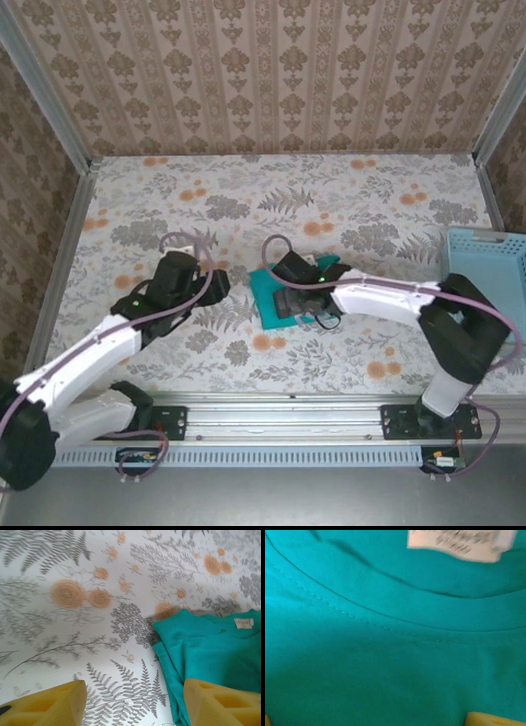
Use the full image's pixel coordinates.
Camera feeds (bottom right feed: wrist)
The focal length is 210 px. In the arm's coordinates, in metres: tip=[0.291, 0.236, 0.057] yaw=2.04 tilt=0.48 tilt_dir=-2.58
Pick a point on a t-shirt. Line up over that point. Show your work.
T-shirt: pixel (353, 676)
Spot straight below the gripper: (367, 722)
Gap right in the picture ≈ -0.006 m
Gap up in the picture ≈ 0.021 m
Picture right, in the arm's axes = (cos(yaw), sin(yaw)) = (cos(2.04), sin(2.04)) = (-0.452, 0.892)
Picture up, in the arm's axes = (-sin(yaw), cos(yaw)) = (-0.892, -0.452)
Move = gap right · picture right + gap up · picture up = -0.006 · (-0.452, 0.892) + 0.021 · (-0.892, -0.452) = (-0.016, -0.015) m
Target = tip + move = (0.291, 0.236) + (-0.016, -0.015) = (0.275, 0.221) m
Distance to move = √((-0.016)² + (-0.015)²) = 0.022 m
Lined up to begin with (within 0.02 m)? 0.022 ≥ 0.02, so no
